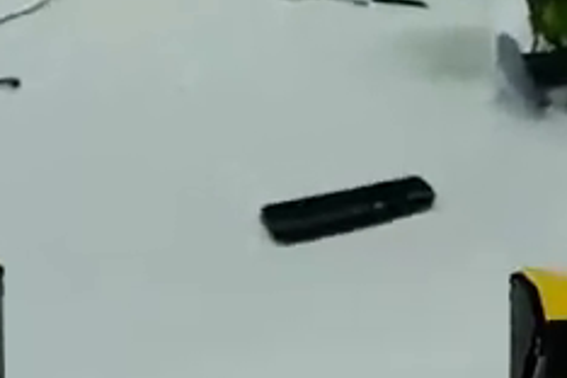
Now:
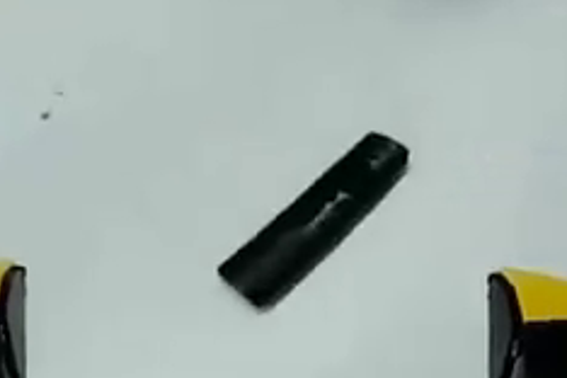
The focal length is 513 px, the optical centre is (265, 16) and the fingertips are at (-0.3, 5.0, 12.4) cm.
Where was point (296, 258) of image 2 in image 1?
[325, 225]
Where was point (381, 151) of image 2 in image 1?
[419, 190]
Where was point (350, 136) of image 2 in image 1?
[401, 177]
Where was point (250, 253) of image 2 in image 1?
[292, 209]
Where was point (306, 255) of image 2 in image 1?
[333, 226]
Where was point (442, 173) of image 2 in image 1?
[457, 221]
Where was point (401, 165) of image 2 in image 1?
[426, 203]
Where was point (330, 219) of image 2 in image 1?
[365, 214]
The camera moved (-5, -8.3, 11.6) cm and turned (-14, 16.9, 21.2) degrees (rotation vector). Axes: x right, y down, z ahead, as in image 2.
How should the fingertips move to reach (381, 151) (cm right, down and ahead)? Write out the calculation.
In image 1: (419, 190)
Lens distortion: large, but it mostly cancels out here
With the camera's turn undone = (419, 190) rotated by (14, -16.9, -21.2) degrees = (288, 21)
Disparity in y = 21 − 151 = -130 px
Pixels from centre = 21 − 16 = 5 px
Depth = (focal length × move down − pixels from centre × move ahead) ÷ disparity = (513 × (-8.3) − 5 × 11.6) ÷ (-130) = (-4257.9 − 58) ÷ (-130) = -4315.9 ÷ (-130) = 33.2 cm
Right of the camera ≈ 7.9 cm
Down from the camera ≈ 9.1 cm
From the fingertips = (right, down, depth) − fingertips = (7.9, 9.1, 33.2) − (-0.3, 5.0, 12.4) = (8.2, 4.1, 20.8) cm
Would the fingertips close on that exact spot? no
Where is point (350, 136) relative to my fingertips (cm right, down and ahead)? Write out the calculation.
In image 1: (401, 177)
Lens distortion: large, but it mostly cancels out here
With the camera's turn undone = (401, 177) rotated by (14, -16.9, -21.2) degrees = (270, 17)
Disparity in y = 17 − 136 = -119 px
Pixels from centre = 17 − 16 = 1 px
Depth = (focal length × move down − pixels from centre × move ahead) ÷ disparity = (513 × (-8.3) − 1 × 11.6) ÷ (-119) = (-4257.9 − 11.6) ÷ (-119) = -4269.5 ÷ (-119) = 35.9 cm
Right of the camera ≈ 6.1 cm
Down from the camera ≈ 8.6 cm
From the fingertips = (right, down, depth) − fingertips = (6.1, 8.6, 35.9) − (-0.3, 5.0, 12.4) = (6.4, 3.6, 23.5) cm
Would the fingertips close on that exact spot? no
